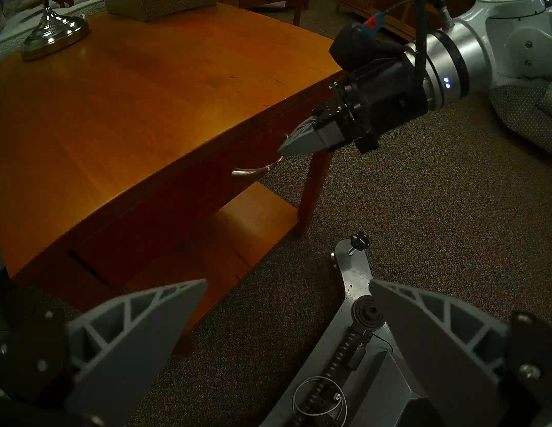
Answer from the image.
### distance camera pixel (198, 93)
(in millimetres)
around 284 millimetres

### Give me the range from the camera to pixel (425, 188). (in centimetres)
around 110.5 centimetres

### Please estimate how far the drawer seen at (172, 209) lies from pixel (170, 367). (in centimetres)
around 57.9 centimetres

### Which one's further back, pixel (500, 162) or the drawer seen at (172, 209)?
pixel (500, 162)

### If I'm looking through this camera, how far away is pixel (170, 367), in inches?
around 24.5 inches

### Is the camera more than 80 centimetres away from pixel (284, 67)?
nope

